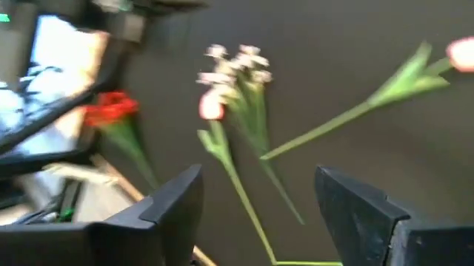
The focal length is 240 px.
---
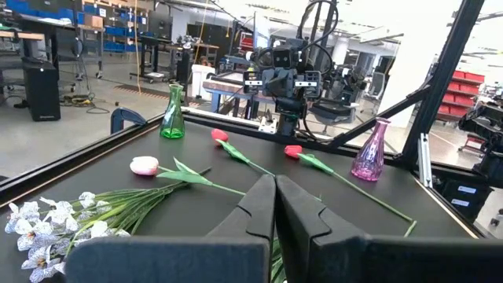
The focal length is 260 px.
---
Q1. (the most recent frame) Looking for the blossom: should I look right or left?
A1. left

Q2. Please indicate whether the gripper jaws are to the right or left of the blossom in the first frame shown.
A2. left

